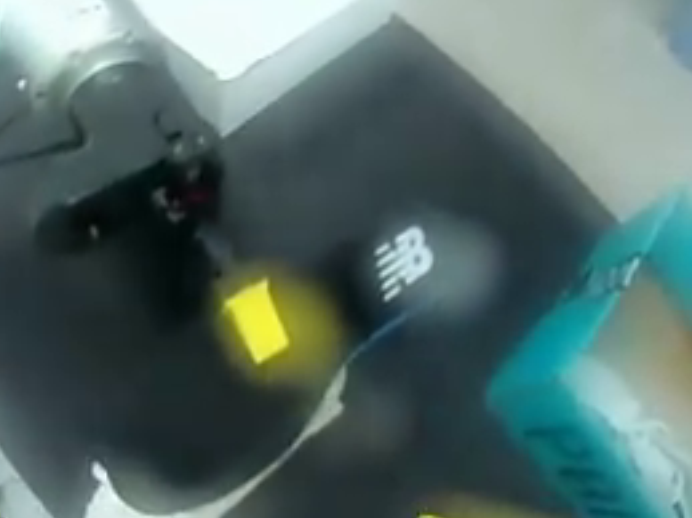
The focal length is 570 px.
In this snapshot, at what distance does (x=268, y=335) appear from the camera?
0.293 m

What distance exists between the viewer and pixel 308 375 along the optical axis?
0.299 meters

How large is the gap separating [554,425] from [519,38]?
166.8 centimetres

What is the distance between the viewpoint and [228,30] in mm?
541

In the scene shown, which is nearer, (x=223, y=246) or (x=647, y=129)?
(x=223, y=246)

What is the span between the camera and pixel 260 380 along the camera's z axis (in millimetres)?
289

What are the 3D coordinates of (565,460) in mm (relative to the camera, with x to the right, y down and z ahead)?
(226, 188, 505)

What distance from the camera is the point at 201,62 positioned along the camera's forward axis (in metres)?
0.523

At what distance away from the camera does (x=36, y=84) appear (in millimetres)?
300

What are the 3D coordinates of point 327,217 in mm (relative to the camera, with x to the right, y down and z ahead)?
(-20, -44, 601)

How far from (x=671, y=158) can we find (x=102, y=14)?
2002 mm

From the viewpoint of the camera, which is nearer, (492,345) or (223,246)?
(223,246)

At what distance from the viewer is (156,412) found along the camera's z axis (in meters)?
0.267

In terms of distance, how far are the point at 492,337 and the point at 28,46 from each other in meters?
0.512

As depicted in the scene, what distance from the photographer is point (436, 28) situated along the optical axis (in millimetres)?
1753

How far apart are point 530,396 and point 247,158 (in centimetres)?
38.0

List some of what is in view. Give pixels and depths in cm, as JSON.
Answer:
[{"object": "insole", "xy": [383, 276], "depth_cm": 34.0}]

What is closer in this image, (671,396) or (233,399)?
(233,399)
